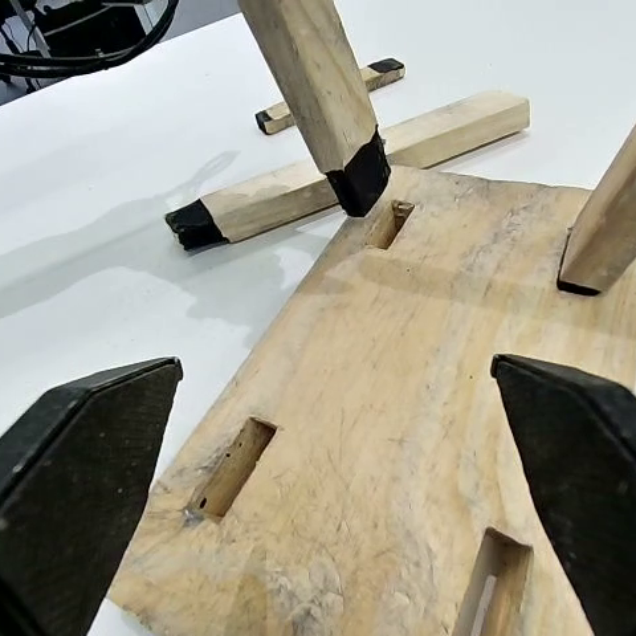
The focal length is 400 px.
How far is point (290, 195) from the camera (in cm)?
24.3
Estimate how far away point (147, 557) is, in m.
0.125
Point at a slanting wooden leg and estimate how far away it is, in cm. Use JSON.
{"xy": [300, 36], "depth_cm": 14.9}
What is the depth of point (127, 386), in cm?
7.8
